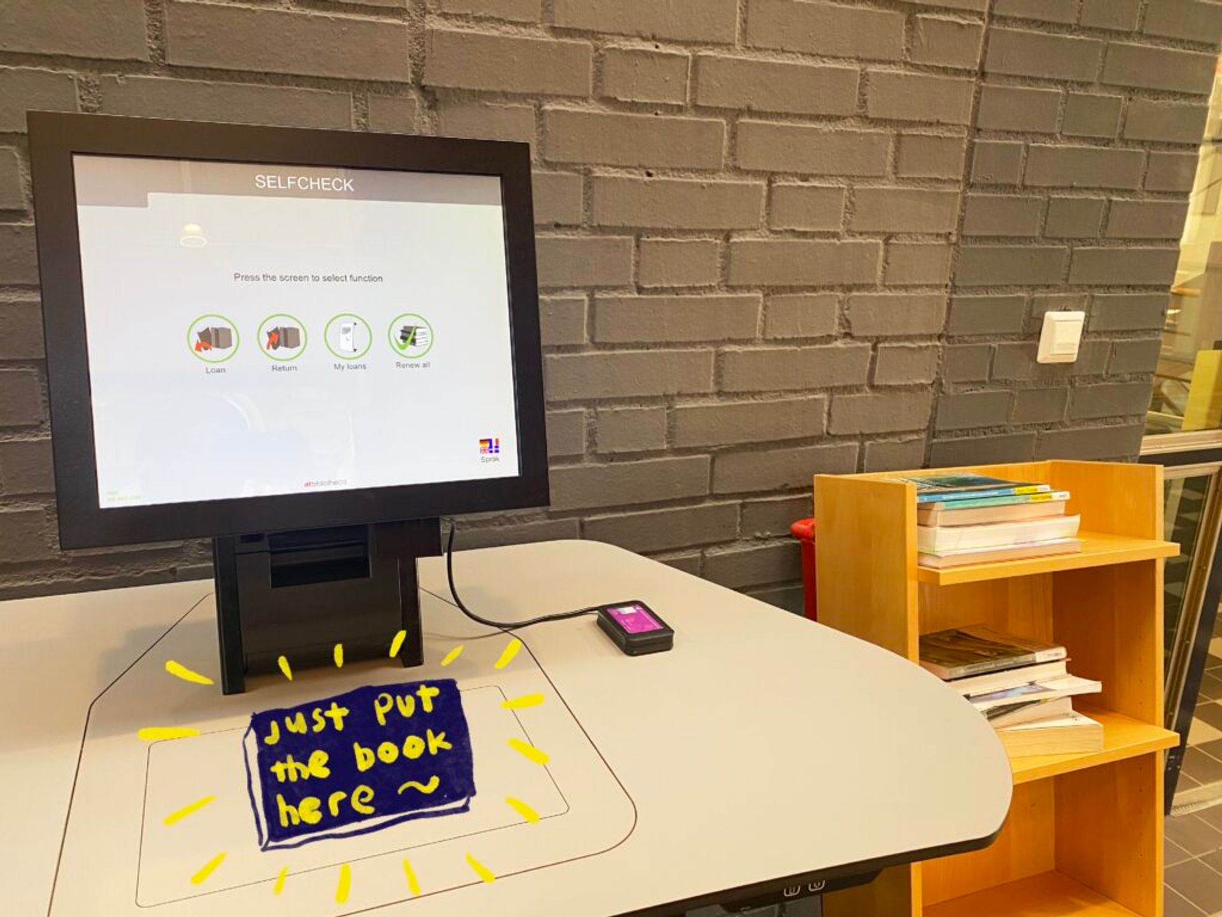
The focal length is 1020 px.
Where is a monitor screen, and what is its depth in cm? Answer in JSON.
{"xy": [292, 329], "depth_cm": 80.9}
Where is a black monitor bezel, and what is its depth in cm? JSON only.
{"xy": [270, 152], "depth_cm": 79.5}
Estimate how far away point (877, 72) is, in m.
1.30
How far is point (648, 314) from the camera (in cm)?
125.8
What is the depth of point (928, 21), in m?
1.30
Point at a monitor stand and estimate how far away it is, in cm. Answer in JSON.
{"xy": [318, 595], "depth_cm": 85.2}
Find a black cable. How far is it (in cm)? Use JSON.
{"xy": [489, 620], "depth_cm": 96.2}
